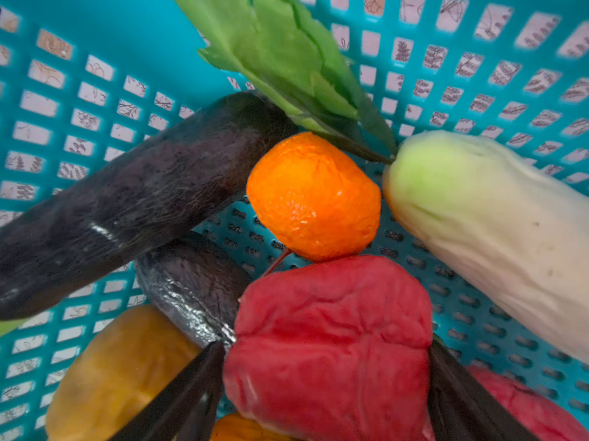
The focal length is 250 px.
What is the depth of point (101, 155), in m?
0.11
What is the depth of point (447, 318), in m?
0.13
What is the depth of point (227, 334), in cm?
11.7
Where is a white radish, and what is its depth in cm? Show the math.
Position in the image: (529, 245)
Edges: (512, 316), (580, 194)
Apparent span = sqrt((580 - 512)^2 + (316 - 194)^2) = 140 px
True span ≈ 5.0 cm
Distance from the camera = focal length * true span / apparent span = 250 * 5.0 / 140 = 8.9 cm
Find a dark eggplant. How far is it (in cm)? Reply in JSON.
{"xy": [119, 207], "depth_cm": 9.4}
